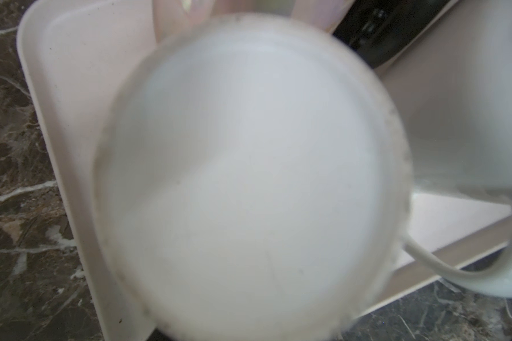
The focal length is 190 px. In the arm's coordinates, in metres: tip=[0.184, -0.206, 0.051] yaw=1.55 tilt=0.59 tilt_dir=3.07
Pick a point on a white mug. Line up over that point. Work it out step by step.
White mug: pixel (447, 83)
Spot straight below the gripper: (229, 256)
Gap right in the image ≈ 0.081 m
Gap up in the image ≈ 0.080 m
Image right, in the arm's axes = (cos(yaw), sin(yaw)) = (cos(1.55), sin(1.55)) = (0.021, 1.000)
Image up, in the arm's axes = (-sin(yaw), cos(yaw)) = (-1.000, 0.021)
Move = gap right × image right + gap up × image up = 0.081 × (0.021, 1.000) + 0.080 × (-1.000, 0.021) = (-0.078, 0.083) m
Target = tip + move = (0.184, -0.206) + (-0.078, 0.083) = (0.106, -0.123) m
Distance to move = √((-0.078)² + 0.083²) = 0.114 m
Lined up to begin with (within 0.02 m)? 0.114 ≥ 0.02, so no
